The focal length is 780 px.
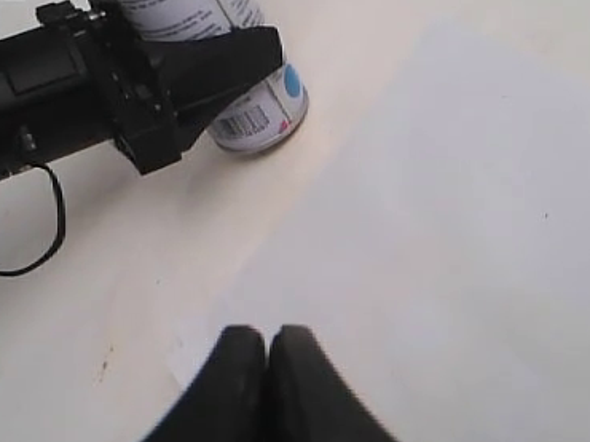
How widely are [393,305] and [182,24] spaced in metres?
0.16

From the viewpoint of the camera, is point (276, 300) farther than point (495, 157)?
Yes

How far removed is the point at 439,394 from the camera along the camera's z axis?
1.088 feet

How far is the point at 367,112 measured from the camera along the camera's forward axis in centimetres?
42.4

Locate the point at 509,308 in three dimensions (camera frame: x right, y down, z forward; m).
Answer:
(0.088, 0.036, 0.329)

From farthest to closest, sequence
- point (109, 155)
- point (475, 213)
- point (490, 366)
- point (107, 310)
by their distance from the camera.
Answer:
point (109, 155), point (107, 310), point (475, 213), point (490, 366)

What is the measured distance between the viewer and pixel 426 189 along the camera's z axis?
0.38 metres

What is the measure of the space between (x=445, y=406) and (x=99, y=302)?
0.815ft

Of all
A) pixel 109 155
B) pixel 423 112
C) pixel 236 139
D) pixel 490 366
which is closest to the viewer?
pixel 490 366

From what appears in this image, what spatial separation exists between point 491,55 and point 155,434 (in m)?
0.34

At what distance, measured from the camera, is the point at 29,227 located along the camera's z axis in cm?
57.9

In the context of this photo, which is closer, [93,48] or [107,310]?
[93,48]

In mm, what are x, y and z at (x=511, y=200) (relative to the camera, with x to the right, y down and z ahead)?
(94, -9, 350)

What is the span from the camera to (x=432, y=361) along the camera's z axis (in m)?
0.34

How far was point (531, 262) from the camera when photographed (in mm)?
332

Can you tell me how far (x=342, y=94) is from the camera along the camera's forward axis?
442mm

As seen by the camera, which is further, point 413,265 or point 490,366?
point 413,265

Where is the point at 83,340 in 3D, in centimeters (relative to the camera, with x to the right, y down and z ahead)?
(-13.1, 7.4, 48.5)

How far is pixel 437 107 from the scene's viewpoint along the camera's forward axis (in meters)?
0.40

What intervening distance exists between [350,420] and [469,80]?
12.86 inches

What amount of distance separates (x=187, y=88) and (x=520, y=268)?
173 millimetres

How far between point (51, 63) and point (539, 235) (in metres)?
0.23

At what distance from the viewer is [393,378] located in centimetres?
34.8
